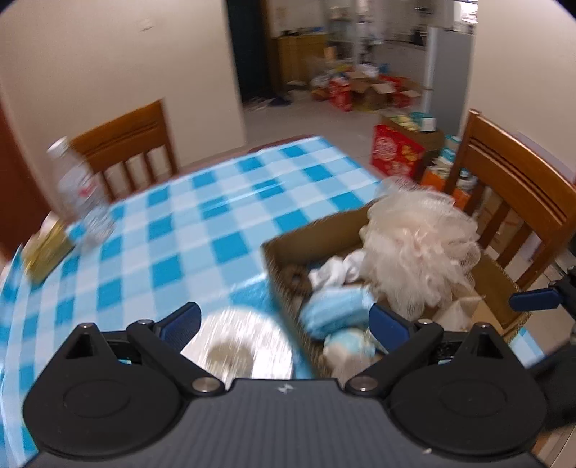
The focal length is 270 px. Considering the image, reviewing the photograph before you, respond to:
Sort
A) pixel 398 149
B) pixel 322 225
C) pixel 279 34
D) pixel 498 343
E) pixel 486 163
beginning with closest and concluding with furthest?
pixel 498 343 < pixel 322 225 < pixel 486 163 < pixel 398 149 < pixel 279 34

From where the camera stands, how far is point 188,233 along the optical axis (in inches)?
17.66

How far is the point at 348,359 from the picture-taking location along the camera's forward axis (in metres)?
0.228

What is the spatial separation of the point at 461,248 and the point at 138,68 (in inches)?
80.26

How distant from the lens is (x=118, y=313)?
34.3cm

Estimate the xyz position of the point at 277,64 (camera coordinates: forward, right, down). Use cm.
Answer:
(314.0, -11.1, -246.7)

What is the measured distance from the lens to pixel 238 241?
427mm

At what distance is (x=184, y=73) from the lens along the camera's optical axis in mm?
1549

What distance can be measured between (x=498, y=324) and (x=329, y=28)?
4386 millimetres

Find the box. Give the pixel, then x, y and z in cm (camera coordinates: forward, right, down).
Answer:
[316,233], at (33.3, 3.9, -1.1)

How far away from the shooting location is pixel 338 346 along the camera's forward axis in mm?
240

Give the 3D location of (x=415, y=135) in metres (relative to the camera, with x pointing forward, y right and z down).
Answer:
(1.492, 0.838, -0.687)

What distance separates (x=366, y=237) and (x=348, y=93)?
117.99 inches

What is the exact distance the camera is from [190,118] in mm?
1804

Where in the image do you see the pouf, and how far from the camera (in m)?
(418, 245), 0.249 m

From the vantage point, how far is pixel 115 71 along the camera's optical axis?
50.63 inches

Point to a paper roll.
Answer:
[238, 345]

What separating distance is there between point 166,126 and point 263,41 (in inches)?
132.67

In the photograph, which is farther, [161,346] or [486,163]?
[486,163]

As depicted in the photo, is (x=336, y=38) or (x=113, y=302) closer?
(x=113, y=302)
